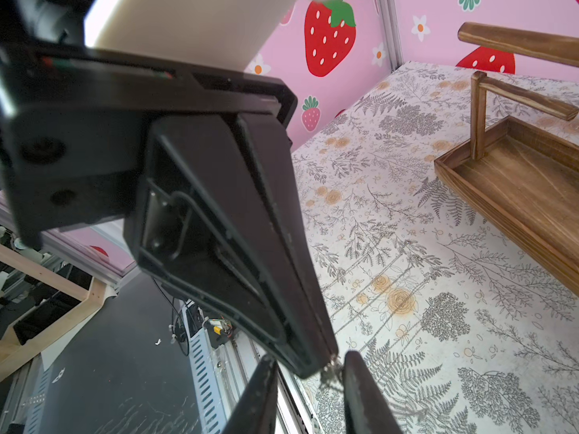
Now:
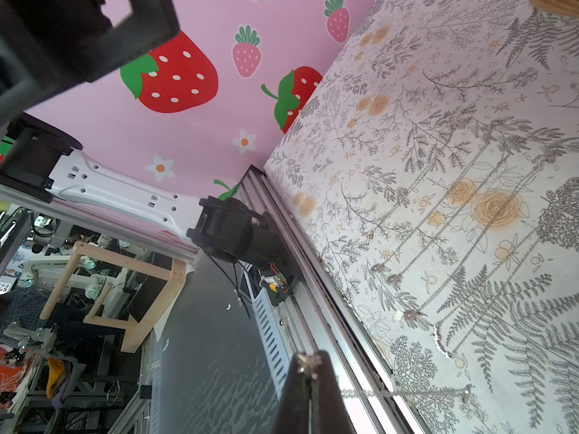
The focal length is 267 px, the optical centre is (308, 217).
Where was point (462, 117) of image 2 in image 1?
[388, 230]
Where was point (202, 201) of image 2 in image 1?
moved
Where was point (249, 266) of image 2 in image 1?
[190, 303]
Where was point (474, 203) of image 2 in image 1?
[387, 294]
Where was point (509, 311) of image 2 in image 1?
[399, 374]
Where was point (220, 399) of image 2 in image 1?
out of view
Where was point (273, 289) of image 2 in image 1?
[217, 331]
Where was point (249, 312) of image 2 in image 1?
[183, 350]
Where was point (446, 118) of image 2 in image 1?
[378, 226]
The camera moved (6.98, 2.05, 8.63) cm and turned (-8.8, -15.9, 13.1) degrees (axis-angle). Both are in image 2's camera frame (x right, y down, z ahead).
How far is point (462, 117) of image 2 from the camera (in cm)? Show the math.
Match in image 1: (388, 230)
Lens distortion: small, but non-square pixels can throw off triangulation
Estimated depth ≈ 33.1 cm
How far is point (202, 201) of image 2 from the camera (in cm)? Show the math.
Match in image 1: it moved, so can't triangulate
Estimated depth ≈ 39.4 cm
